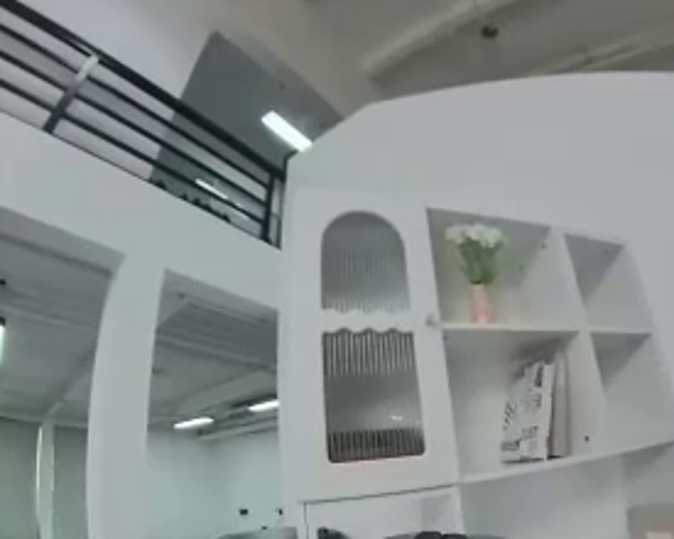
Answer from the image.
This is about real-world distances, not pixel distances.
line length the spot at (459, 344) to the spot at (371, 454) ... 372 mm
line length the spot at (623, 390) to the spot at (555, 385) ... 322 mm
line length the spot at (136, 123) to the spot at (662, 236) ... 2888 mm
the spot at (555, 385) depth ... 778 mm
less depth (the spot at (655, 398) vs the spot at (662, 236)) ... The spot at (655, 398)
